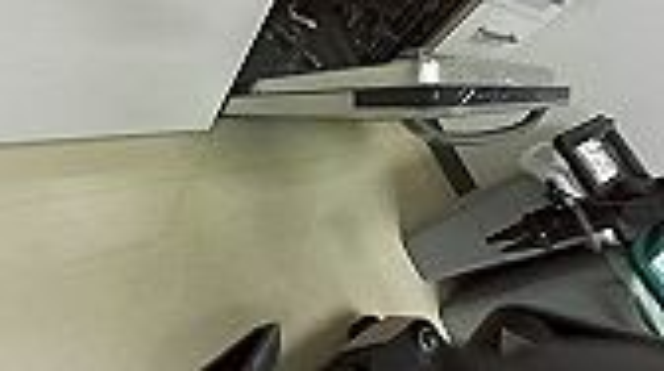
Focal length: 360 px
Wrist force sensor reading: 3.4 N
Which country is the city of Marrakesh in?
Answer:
Marrakesh is in Morocco.
What's the distance from my viewpoint to the spot at pixel (116, 246)? Write numbers in words.
Answer:
Eighty-five centimetres
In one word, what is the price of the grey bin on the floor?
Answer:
Unknown
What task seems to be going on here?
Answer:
The robot seems to be loading, unloading or closing an appliance in a kitchen.
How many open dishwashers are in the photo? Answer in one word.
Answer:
One
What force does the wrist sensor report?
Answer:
3.4 N
